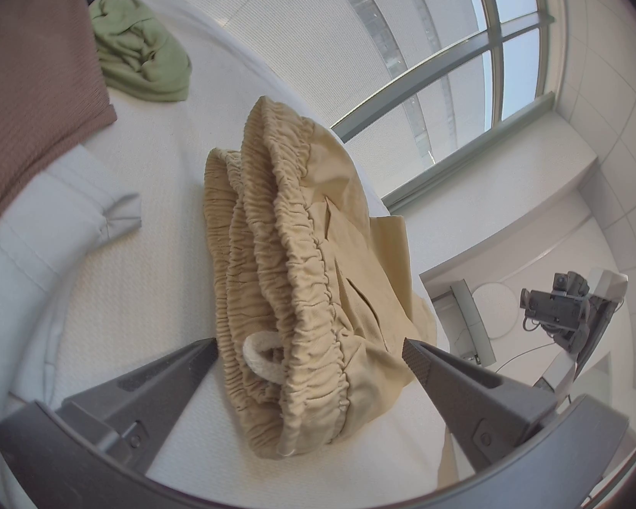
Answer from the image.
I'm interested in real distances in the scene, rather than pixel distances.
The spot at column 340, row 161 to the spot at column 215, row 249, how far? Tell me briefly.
About 4.0 in apart.
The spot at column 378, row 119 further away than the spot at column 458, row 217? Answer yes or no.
No
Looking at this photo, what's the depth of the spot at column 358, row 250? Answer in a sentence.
It's about 8.0 in away.
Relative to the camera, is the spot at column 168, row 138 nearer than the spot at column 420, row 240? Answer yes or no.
Yes
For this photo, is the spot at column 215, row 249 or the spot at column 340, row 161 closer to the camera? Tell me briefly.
The spot at column 215, row 249.
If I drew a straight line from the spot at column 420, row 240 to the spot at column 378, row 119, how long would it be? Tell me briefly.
roughly 49.0 in
